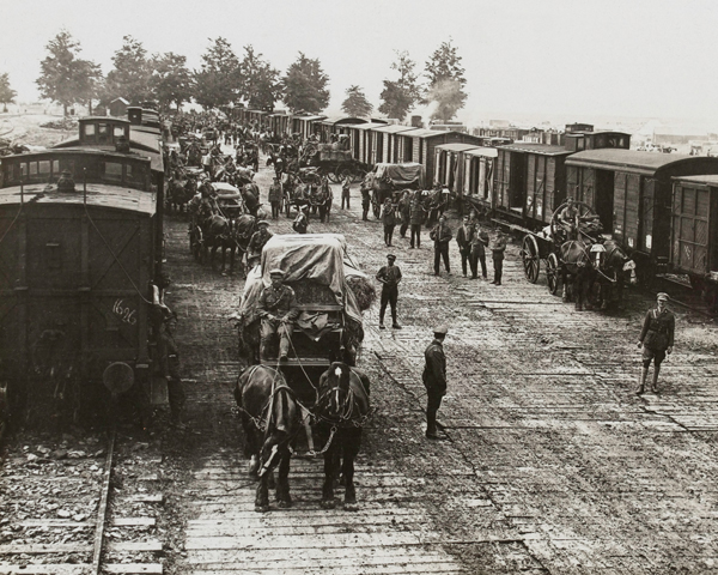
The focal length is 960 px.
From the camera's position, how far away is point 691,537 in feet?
33.1

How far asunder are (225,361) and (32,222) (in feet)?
18.1

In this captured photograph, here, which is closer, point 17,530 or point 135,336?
point 17,530

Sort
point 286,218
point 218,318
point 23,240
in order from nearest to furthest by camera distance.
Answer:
point 23,240 < point 218,318 < point 286,218

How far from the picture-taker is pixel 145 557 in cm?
925

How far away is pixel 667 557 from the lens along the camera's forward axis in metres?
9.61

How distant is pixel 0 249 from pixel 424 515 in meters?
6.28

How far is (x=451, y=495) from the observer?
36.4 ft

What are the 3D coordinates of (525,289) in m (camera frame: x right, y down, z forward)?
(4.25, 0.05, 24.59)

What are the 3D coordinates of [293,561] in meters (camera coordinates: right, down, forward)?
(-0.63, 2.63, 9.27)

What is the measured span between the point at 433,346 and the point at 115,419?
4.43 m

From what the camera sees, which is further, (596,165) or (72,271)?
(596,165)

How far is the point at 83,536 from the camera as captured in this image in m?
9.64

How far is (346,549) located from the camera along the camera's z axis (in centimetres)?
955

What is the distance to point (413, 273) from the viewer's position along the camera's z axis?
86.0 feet

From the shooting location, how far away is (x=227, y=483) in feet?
36.9

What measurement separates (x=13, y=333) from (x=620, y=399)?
9.09 m

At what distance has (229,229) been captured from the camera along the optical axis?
25.2 meters

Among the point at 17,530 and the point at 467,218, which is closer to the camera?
the point at 17,530

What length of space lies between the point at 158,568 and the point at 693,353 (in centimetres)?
1231

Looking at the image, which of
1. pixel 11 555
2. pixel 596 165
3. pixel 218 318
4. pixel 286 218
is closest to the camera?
pixel 11 555

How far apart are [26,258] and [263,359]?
3.25 meters

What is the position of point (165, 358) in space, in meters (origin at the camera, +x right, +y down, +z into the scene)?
(-2.88, 1.06, 14.37)
